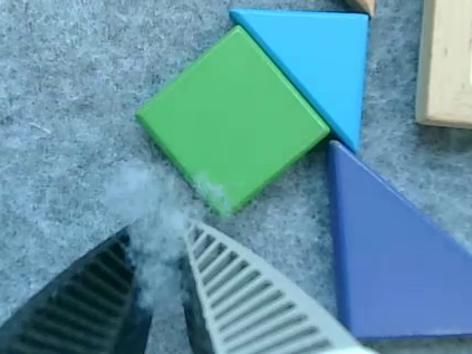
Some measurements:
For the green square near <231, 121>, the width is 34 millimeters.
